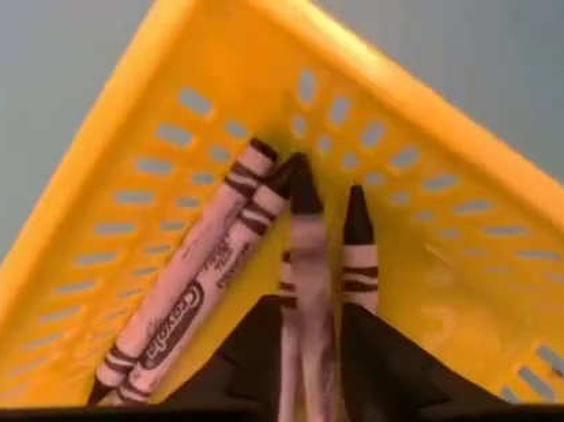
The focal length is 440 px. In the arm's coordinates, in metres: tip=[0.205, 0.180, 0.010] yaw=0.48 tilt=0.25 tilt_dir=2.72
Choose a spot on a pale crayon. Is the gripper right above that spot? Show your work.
Pale crayon: pixel (308, 339)
Spot straight below the gripper: (315, 323)
Gap right in the picture ≈ -0.001 m
Gap up in the picture ≈ 0.000 m
Picture right, in the arm's axes = (cos(yaw), sin(yaw)) = (cos(0.48), sin(0.48)) = (0.887, 0.462)
Picture up, in the arm's axes = (-sin(yaw), cos(yaw)) = (-0.462, 0.887)
Move = gap right * picture right + gap up * picture up = -0.001 * (0.887, 0.462) + 0.000 * (-0.462, 0.887) = (-0.001, 0.000) m
New position = tip + move = (0.205, 0.180) + (-0.001, 0.000) = (0.204, 0.180) m
Distance to move = sqrt((-0.001)^2 + 0.000^2) = 0.001 m
Lined up (within 0.02 m)? 0.001 < 0.02, so yes
